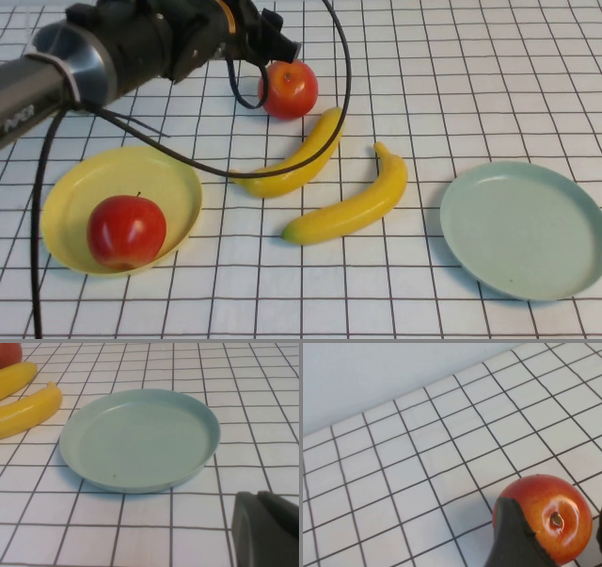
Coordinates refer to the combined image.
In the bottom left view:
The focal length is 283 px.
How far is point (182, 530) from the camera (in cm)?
27.0
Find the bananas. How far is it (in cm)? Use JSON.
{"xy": [28, 408], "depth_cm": 39.2}
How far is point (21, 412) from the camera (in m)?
0.386
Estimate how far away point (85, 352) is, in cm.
61.4
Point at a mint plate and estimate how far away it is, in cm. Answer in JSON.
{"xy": [139, 436], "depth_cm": 37.5}
